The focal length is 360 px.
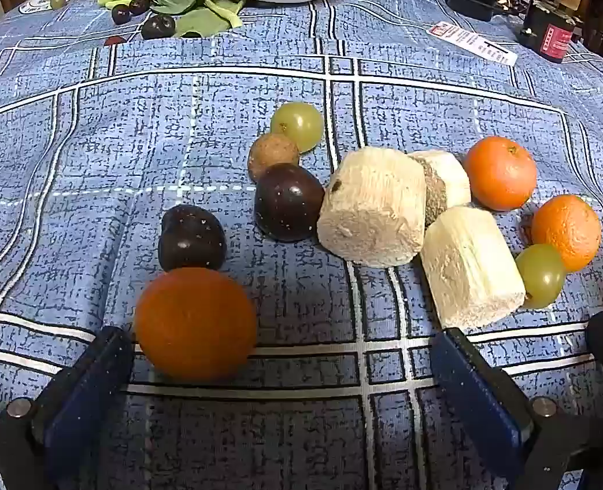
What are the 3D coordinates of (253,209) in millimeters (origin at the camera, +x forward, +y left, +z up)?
(144, 20, 14)

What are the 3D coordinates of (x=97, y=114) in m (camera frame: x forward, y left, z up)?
(0.159, 0.109, 0.069)

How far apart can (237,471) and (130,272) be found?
0.082m

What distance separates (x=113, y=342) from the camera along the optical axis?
0.311 feet

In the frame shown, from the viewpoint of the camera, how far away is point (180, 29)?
23.8cm

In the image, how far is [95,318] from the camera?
0.112 metres

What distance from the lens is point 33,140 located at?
158 millimetres

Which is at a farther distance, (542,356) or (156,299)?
(542,356)

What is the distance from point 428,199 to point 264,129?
0.297 feet

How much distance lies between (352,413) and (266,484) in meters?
0.035

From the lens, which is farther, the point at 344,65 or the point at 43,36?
the point at 43,36

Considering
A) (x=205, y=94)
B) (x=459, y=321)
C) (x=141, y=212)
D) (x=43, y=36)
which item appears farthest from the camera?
(x=43, y=36)

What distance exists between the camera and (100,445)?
0.089m

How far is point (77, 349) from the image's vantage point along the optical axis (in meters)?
0.102

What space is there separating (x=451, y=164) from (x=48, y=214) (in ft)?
0.577

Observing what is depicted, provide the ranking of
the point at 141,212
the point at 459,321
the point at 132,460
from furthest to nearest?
1. the point at 141,212
2. the point at 459,321
3. the point at 132,460

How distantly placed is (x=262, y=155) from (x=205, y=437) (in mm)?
106

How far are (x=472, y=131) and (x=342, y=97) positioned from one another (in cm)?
7.7

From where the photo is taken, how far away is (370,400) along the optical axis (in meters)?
0.105

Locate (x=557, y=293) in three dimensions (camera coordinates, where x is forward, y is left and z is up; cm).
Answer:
(11.2, -10.0, -2.0)

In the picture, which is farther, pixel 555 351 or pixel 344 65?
pixel 344 65

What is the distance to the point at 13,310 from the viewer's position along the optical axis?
0.104 metres

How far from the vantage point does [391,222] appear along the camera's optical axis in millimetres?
111
